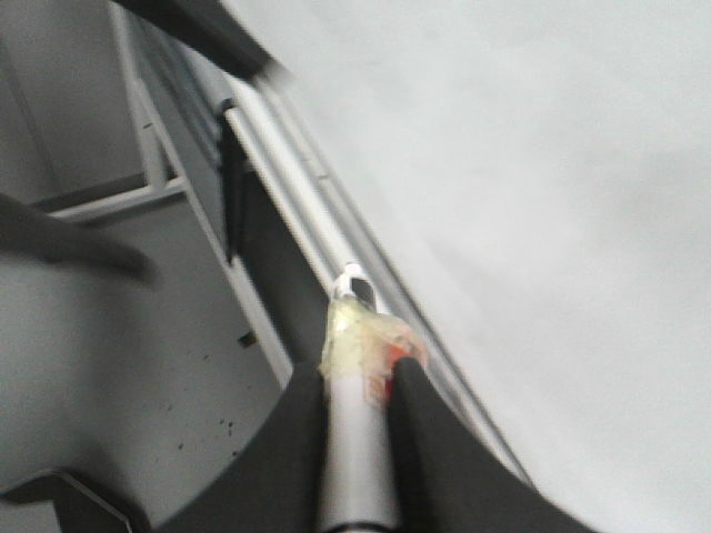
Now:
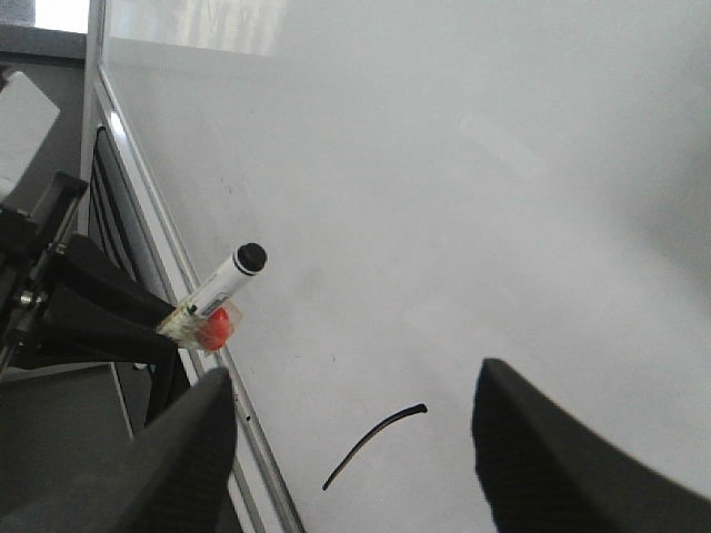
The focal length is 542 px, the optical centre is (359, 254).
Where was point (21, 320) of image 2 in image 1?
out of view
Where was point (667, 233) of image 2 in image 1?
out of view
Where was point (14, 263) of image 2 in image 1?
out of view
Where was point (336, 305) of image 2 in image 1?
out of view
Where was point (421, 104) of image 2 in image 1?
out of view
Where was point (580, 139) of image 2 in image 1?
out of view
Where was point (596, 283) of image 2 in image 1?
out of view
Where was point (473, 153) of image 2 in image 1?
out of view
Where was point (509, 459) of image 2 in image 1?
on the gripper
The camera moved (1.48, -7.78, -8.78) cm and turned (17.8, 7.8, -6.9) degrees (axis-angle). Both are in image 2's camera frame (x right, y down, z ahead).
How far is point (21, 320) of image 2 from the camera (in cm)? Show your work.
Same point in image 1: out of view, so can't triangulate
Depth: about 24.8 cm
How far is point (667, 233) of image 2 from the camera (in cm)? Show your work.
Same point in image 1: out of view, so can't triangulate
Depth: about 16.6 cm
